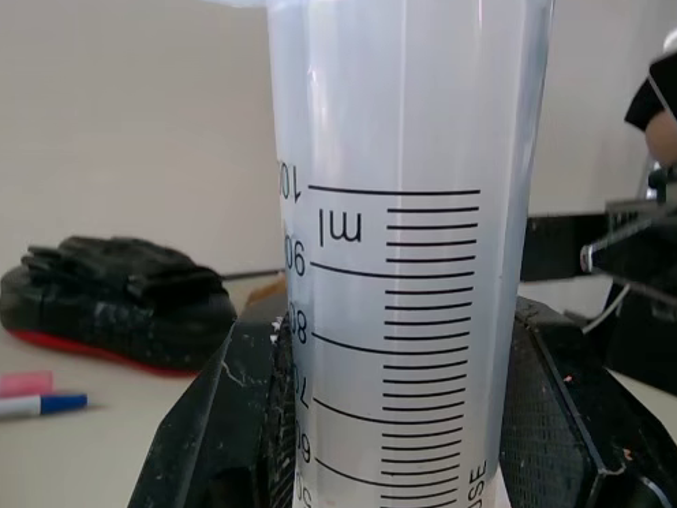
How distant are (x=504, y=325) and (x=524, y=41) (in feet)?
0.12

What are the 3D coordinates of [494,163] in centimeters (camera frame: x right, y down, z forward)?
(2.0, -1.1, 6.8)

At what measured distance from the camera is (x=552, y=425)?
66 millimetres

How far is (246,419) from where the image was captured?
0.06m

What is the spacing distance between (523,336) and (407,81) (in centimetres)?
4.0

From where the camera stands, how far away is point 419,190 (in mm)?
67

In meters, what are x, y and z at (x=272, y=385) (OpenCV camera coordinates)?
(-0.009, 0.017, 0.070)

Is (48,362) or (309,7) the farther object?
(48,362)

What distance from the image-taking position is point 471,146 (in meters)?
0.07

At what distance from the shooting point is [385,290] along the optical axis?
0.232 feet

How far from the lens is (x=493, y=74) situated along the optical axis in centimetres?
6.6

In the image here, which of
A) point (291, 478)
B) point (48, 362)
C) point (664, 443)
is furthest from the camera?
point (48, 362)

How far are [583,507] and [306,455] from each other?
0.04 metres

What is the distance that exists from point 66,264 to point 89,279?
0.03 meters

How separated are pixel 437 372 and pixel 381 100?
37 mm

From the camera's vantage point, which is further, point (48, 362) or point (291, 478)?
point (48, 362)

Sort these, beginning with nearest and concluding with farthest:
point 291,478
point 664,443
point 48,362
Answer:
point 664,443 < point 291,478 < point 48,362

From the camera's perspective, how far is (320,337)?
7.8 centimetres

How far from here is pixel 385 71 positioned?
65mm

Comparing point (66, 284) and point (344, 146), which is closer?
point (344, 146)

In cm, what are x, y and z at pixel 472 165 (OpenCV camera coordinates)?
(1.7, -1.1, 6.7)

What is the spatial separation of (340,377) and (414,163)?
0.106 ft

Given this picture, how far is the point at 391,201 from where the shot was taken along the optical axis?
0.222 ft
